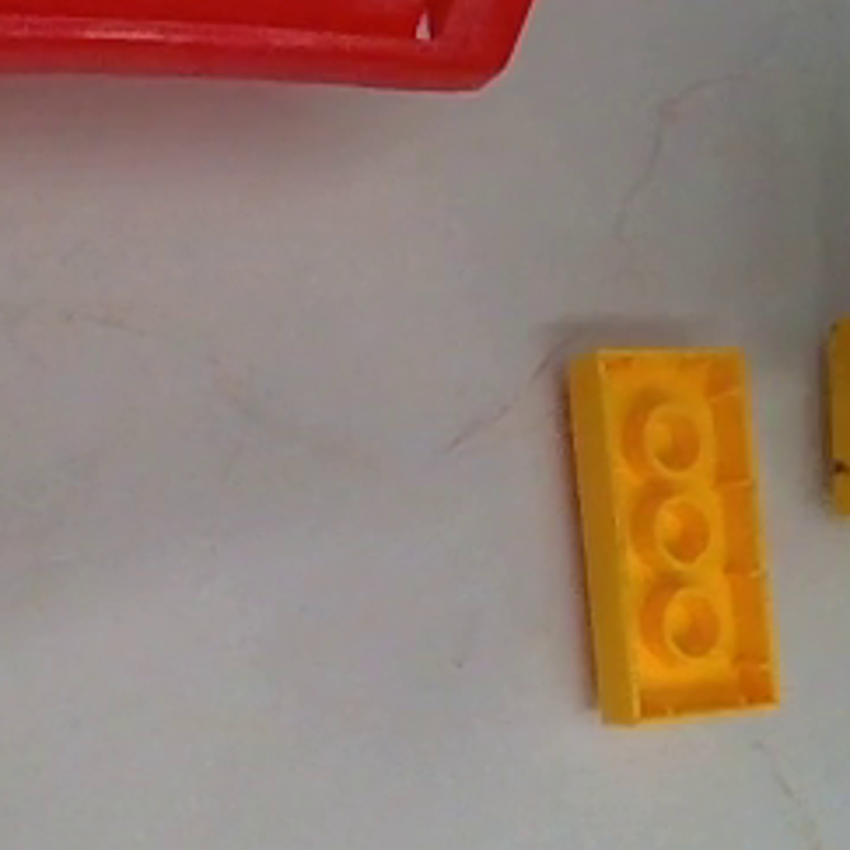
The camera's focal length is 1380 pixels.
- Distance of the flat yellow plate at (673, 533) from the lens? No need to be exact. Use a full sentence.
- Looking through the camera, the flat yellow plate at (673, 533) is about 24 centimetres away.
